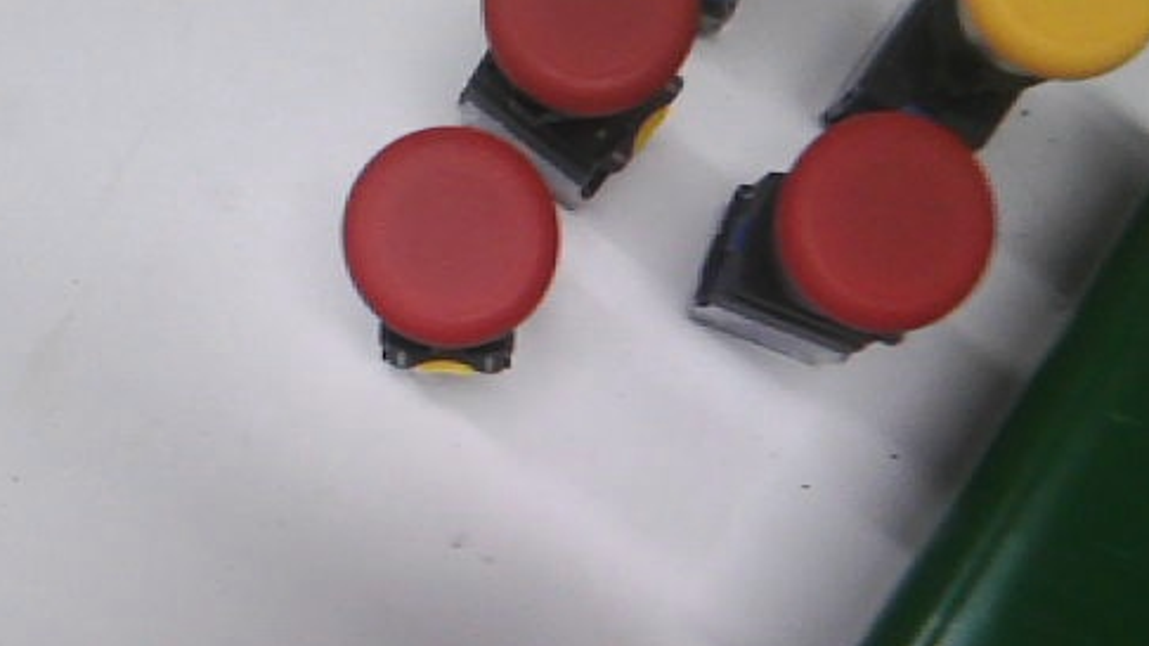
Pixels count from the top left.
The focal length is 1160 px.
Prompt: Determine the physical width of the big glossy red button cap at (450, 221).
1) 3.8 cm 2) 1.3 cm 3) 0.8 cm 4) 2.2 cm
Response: 1) 3.8 cm

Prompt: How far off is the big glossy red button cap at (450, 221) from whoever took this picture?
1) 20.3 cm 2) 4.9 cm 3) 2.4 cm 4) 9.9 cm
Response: 1) 20.3 cm

